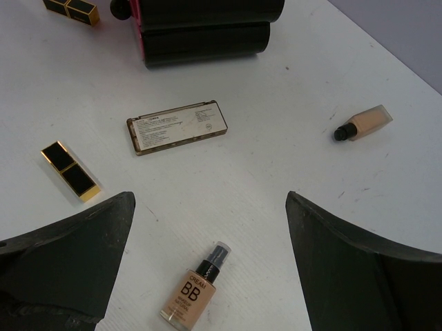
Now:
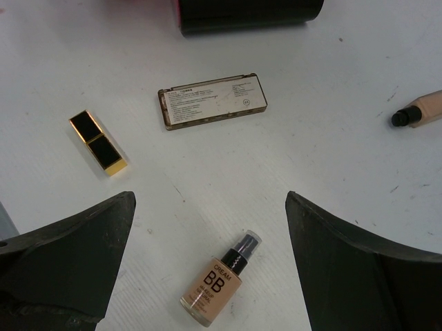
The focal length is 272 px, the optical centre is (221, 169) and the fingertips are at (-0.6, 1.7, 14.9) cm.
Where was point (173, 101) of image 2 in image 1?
[142, 128]
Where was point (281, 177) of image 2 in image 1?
[244, 192]
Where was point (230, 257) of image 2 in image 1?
[203, 267]
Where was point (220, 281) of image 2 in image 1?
[196, 290]
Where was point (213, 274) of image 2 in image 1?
[189, 285]
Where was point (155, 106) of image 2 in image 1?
[124, 134]
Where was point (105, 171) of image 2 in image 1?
[79, 198]
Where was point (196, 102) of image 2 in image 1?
[163, 128]
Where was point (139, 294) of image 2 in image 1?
[119, 313]
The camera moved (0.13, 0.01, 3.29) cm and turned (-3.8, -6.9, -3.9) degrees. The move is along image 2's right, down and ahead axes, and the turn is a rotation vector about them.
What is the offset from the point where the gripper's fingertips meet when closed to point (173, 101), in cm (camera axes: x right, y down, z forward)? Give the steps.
Same point in image 1: (142, 128)
Lens distortion: small
With the camera's turn undone = (142, 128) rotated by (3.8, 6.9, 3.9) degrees = (179, 107)
Parallax in x = 179 - 173 = 6 px, too small to triangulate
Estimated depth ≈ 32.6 cm
Right of the camera ≈ -5.7 cm
Down from the camera ≈ -8.3 cm
Offset = (right, down, depth) - fingertips = (-5.7, -8.3, 32.6) - (-0.6, 1.7, 14.9) = (-5.1, -10.0, 17.7) cm
Between the fingers? no
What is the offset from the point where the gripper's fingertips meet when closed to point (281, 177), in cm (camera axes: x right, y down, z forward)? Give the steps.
Same point in image 1: (244, 192)
Lens distortion: small
With the camera's turn undone = (244, 192) rotated by (3.8, 6.9, 3.9) degrees = (276, 177)
Parallax in x = 276 - 281 = -5 px, too small to triangulate
Estimated depth ≈ 32.1 cm
Right of the camera = (x - centre x) · depth / focal length = (281 - 221) · 32.1 / 272 = 7.1 cm
Down from the camera = (y - centre y) · depth / focal length = (177 - 169) · 32.1 / 272 = 0.9 cm
Offset = (right, down, depth) - fingertips = (7.1, 0.9, 32.1) - (-0.6, 1.7, 14.9) = (7.7, -0.8, 17.2) cm
Between the fingers? no
